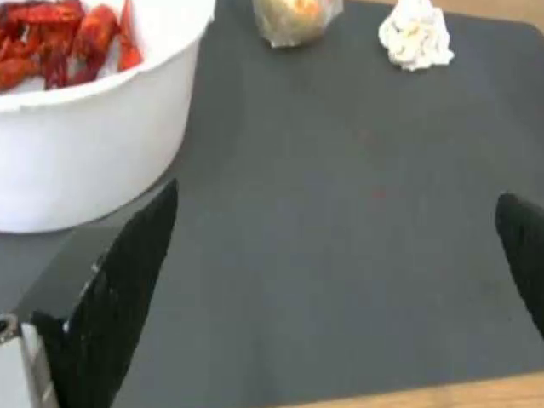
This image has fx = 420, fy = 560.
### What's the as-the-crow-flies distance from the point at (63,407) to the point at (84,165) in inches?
They're about 7.0 in apart.

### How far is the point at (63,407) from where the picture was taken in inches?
About 3.2 in from the camera.

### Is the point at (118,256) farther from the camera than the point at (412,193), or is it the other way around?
The point at (412,193) is the farther one.

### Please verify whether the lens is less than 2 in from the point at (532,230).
No.

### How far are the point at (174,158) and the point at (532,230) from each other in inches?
My estimate is 10.7 in.

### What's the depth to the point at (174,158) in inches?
The point at (174,158) sits about 13.0 in away.

